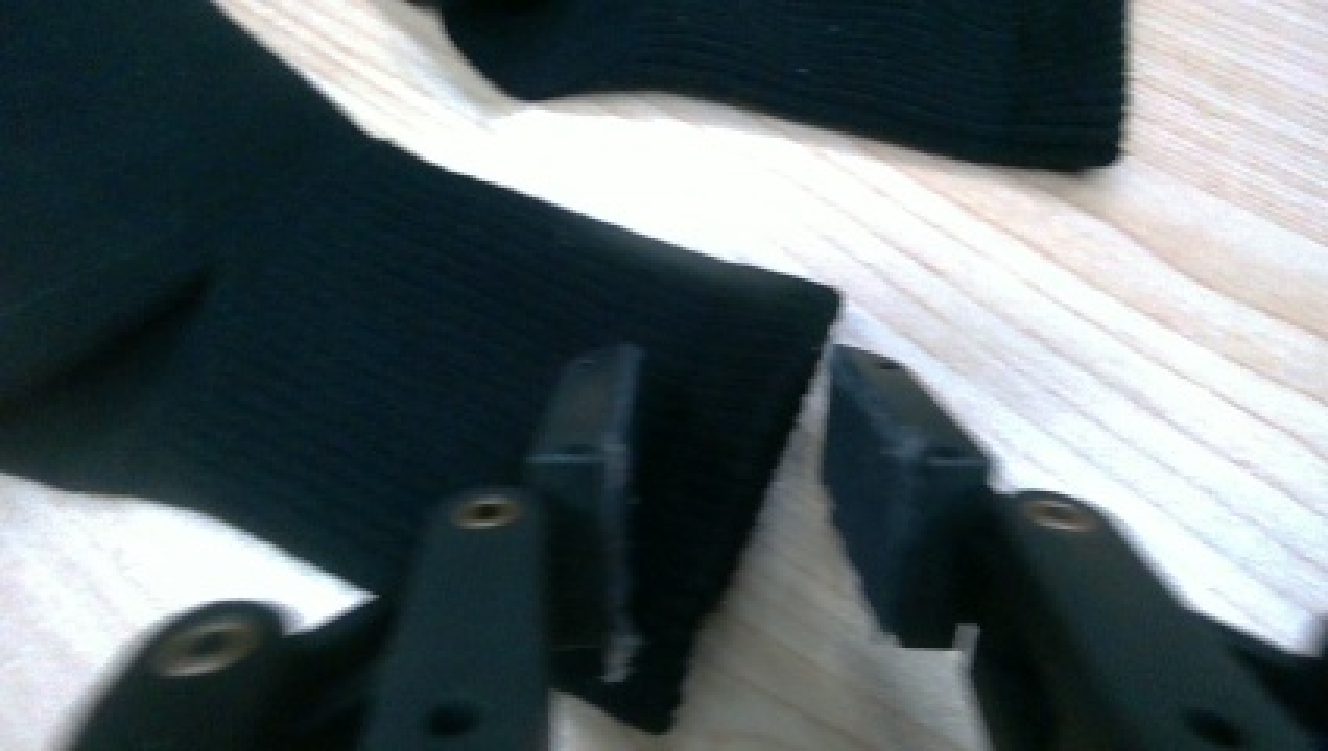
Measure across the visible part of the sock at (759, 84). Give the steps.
Actual size ~ 12.8 cm
Opposite edges: (496, 84), (1122, 84)
Size in the image = 1122 - 496 = 626 px
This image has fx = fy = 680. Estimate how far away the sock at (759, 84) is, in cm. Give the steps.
Distance = focal length * actual size / size in the image = 680 * 12.8 / 626 = 13.9 cm
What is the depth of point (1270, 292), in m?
0.120
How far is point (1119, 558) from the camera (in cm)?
6.1
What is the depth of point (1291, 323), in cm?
11.8
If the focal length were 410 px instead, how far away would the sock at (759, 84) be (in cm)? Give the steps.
Distance = focal length * actual size / size in the image = 410 * 12.8 / 626 = 8.4 cm
